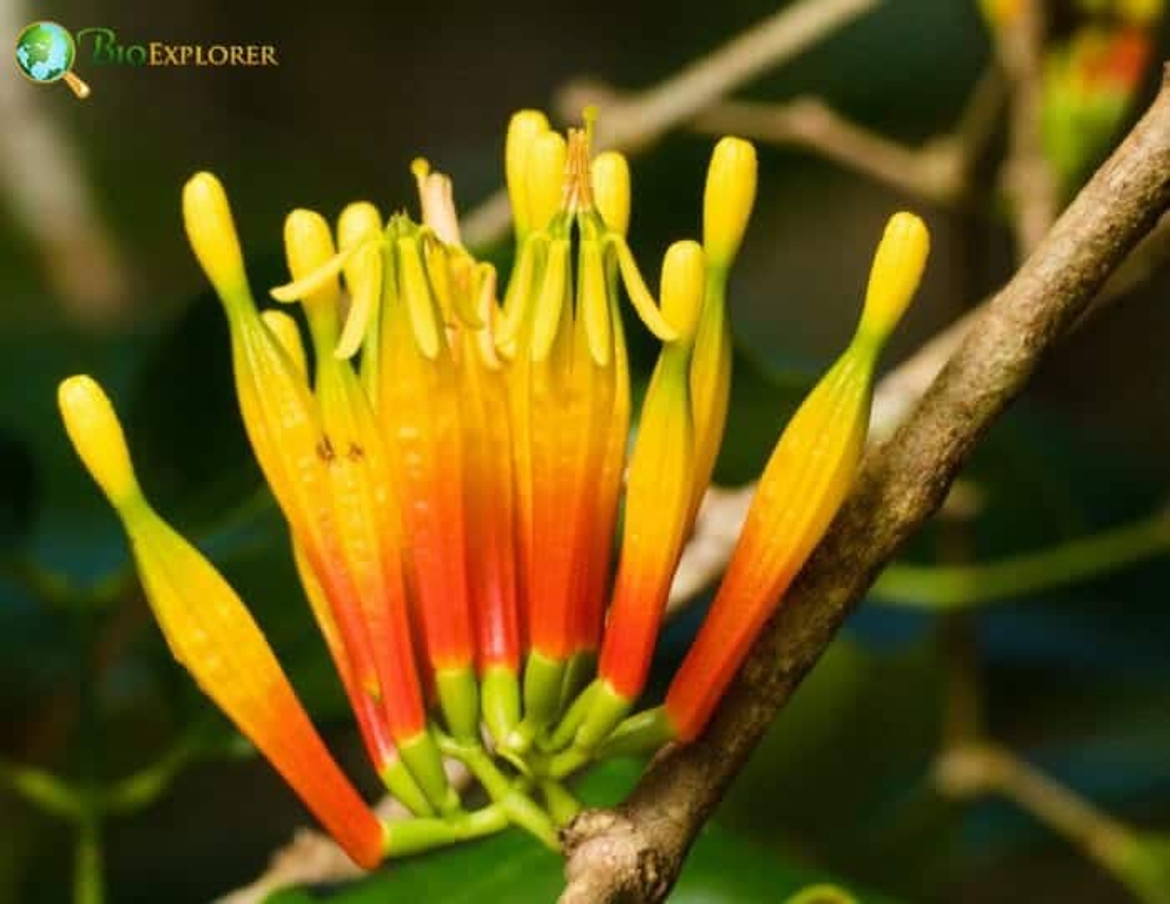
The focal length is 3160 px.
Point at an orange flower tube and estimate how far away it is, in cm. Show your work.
Location: (366, 507)
Edge pixels: (301, 211), (442, 807)
Size in pixels = √((442 − 301)² + (807 − 211)²) = 612 px
Physical size ≈ 4.1 cm
Depth = focal length × physical size ÷ size in pixels = 3160 × 4.1 ÷ 612 = 21.2 cm
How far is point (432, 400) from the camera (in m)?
0.212
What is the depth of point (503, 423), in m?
0.215
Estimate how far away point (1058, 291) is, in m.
0.210
